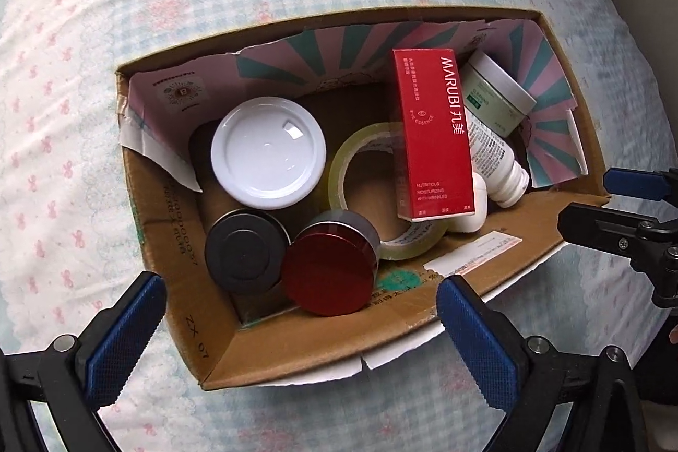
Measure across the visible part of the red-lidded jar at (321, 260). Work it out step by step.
Real size: about 5.0 cm
Endpoints: (286, 253), (376, 271)
Apparent size = sqrt((376 - 286)^2 + (271 - 253)^2) = 92 px
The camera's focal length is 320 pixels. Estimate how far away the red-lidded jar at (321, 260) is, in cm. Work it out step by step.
Depth = focal length * real size / apparent size = 320 * 5.0 / 92 = 17.4 cm
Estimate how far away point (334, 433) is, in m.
0.21
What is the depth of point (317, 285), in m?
0.17
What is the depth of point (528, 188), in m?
0.25
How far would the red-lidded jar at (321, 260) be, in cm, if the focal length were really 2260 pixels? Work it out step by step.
Depth = focal length * real size / apparent size = 2260 * 5.0 / 92 = 122.8 cm
